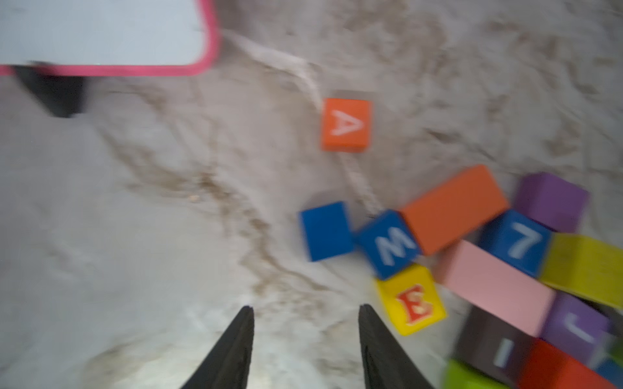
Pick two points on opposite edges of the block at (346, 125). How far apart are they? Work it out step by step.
Actual size ≈ 3.1 cm
Endpoints: (321, 124), (371, 126)
Size in the image = √((371 - 321)² + (126 - 124)²) = 50 px
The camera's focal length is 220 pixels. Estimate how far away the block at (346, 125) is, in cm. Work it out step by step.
Depth = focal length · actual size / size in the image = 220 · 3.1 / 50 = 13.6 cm
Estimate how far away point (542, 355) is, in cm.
12.3
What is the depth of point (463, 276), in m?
0.131
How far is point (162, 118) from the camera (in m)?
0.153
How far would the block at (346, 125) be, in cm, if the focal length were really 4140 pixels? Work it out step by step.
Depth = focal length · actual size / size in the image = 4140 · 3.1 / 50 = 256.7 cm
